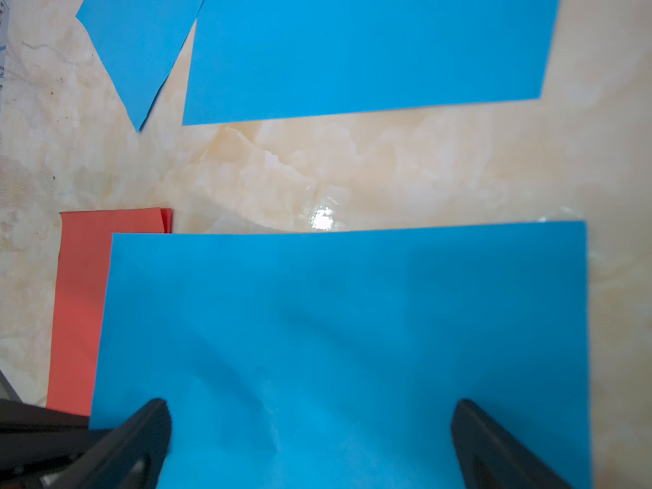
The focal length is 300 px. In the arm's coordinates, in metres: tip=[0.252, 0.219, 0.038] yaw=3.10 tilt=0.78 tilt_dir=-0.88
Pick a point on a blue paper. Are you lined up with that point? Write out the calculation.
Blue paper: at (283, 57)
Going straight down, the gripper lands at: (341, 404)
Offset right in the picture ≈ -0.035 m
Offset up in the picture ≈ 0.147 m
Picture right, in the arm's axes = (cos(yaw), sin(yaw)) = (cos(3.10), sin(3.10)) = (-0.999, 0.042)
Picture up, in the arm's axes = (-sin(yaw), cos(yaw)) = (-0.042, -0.999)
Move = offset right × picture right + offset up × picture up = -0.035 × (-0.999, 0.042) + 0.147 × (-0.042, -0.999) = (0.029, -0.148) m
Target = tip + move = (0.252, 0.219) + (0.029, -0.148) = (0.281, 0.071) m
Distance to move = √(0.029² + (-0.148)²) = 0.151 m
Lined up (within 0.02 m)? 0.151 ≥ 0.02, so no
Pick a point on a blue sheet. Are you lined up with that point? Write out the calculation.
Blue sheet: at (137, 31)
Going straight down, the gripper lands at: (341, 404)
Offset right in the picture ≈ -0.184 m
Offset up in the picture ≈ 0.227 m
Picture right, in the arm's axes = (cos(yaw), sin(yaw)) = (cos(3.10), sin(3.10)) = (-0.999, 0.042)
Picture up, in the arm's axes = (-sin(yaw), cos(yaw)) = (-0.042, -0.999)
Move = offset right × picture right + offset up × picture up = -0.184 × (-0.999, 0.042) + 0.227 × (-0.042, -0.999) = (0.174, -0.235) m
Target = tip + move = (0.252, 0.219) + (0.174, -0.235) = (0.426, -0.016) m
Distance to move = √(0.174² + (-0.235)²) = 0.292 m
Lined up (within 0.02 m)? 0.292 ≥ 0.02, so no
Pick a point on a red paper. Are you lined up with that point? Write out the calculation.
Red paper: at (88, 227)
Going straight down, the gripper lands at: (341, 404)
Offset right in the picture ≈ -0.257 m
Offset up in the picture ≈ 0.087 m
Picture right, in the arm's axes = (cos(yaw), sin(yaw)) = (cos(3.10), sin(3.10)) = (-0.999, 0.042)
Picture up, in the arm's axes = (-sin(yaw), cos(yaw)) = (-0.042, -0.999)
Move = offset right × picture right + offset up × picture up = -0.257 × (-0.999, 0.042) + 0.087 × (-0.042, -0.999) = (0.253, -0.098) m
Target = tip + move = (0.252, 0.219) + (0.253, -0.098) = (0.505, 0.121) m
Distance to move = √(0.253² + (-0.098)²) = 0.271 m
Lined up (within 0.02 m)? 0.271 ≥ 0.02, so no
